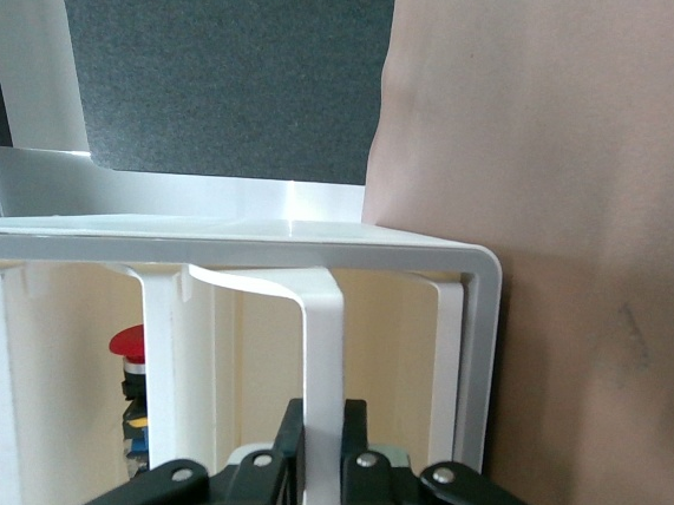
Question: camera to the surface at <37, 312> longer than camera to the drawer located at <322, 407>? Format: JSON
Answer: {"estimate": true}

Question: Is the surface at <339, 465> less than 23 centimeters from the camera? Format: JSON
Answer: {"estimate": true}

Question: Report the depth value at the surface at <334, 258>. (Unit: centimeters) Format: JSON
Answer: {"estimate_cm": 19.6}

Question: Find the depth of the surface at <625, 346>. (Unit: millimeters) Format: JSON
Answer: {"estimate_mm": 135}

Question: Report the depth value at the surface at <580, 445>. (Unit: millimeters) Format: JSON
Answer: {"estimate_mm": 153}

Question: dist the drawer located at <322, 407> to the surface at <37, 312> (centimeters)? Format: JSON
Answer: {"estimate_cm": 15.1}

